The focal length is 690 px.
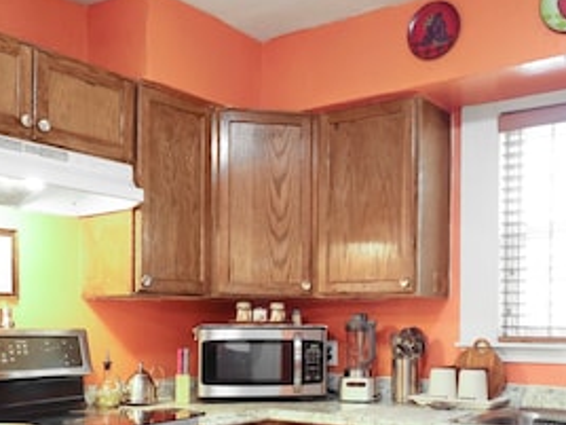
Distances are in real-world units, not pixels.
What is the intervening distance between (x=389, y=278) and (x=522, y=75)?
3.02 ft

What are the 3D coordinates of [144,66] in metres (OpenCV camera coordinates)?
(-0.52, -0.55, 2.83)

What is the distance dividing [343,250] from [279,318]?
45 centimetres

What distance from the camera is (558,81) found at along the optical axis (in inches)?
104

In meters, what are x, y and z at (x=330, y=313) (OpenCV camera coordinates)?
(0.23, 0.49, 3.28)

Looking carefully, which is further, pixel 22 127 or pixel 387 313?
pixel 387 313

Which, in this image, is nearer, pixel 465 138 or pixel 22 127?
pixel 22 127

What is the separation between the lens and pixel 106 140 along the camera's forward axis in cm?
260

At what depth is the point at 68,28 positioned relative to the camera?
2.99 meters

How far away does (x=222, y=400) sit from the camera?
2829 millimetres

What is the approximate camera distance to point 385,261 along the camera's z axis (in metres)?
2.79

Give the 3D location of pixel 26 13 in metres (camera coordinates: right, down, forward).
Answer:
(-0.96, -0.73, 2.84)

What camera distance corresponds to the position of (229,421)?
2.42 metres

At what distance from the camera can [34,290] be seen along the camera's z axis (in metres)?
2.65

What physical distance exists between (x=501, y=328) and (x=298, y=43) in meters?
1.55

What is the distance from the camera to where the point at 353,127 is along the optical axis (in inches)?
117

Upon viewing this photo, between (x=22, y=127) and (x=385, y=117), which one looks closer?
(x=22, y=127)

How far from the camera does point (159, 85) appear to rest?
284 centimetres

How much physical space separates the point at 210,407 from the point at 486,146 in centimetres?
156

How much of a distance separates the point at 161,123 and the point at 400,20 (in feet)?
3.43

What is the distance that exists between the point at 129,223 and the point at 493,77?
4.84 ft
